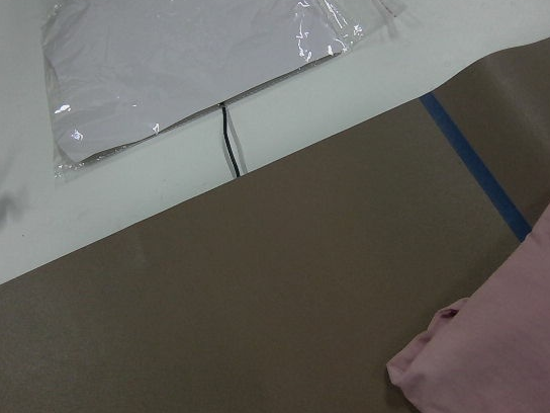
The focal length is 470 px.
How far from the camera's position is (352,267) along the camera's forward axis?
0.296m

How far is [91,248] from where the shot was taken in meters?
0.352

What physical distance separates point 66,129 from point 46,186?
76 mm

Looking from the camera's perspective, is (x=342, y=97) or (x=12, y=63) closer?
(x=342, y=97)

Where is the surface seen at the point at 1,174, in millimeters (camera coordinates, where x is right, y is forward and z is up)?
(-316, 553, 37)

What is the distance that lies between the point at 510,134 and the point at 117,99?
43.0 centimetres

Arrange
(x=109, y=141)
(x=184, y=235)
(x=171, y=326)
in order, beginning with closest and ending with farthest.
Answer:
(x=171, y=326) → (x=184, y=235) → (x=109, y=141)

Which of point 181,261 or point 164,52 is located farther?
point 164,52

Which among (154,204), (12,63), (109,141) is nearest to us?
(154,204)

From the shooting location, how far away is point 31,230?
0.504 meters

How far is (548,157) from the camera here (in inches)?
11.61

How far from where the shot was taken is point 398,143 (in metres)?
0.326

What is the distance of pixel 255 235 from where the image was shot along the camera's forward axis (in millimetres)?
323

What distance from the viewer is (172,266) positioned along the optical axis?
1.078ft

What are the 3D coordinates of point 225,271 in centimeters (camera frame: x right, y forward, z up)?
(-3.3, 31.7, -4.4)

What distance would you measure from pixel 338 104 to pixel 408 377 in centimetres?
30.6

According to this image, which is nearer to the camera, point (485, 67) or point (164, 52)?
point (485, 67)

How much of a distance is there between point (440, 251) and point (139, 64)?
1.446ft

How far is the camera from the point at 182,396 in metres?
0.288

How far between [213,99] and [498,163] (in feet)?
1.053

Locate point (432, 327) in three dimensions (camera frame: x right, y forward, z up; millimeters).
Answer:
(89, 265, -69)

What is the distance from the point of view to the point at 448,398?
0.823ft

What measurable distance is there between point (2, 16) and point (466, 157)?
701mm
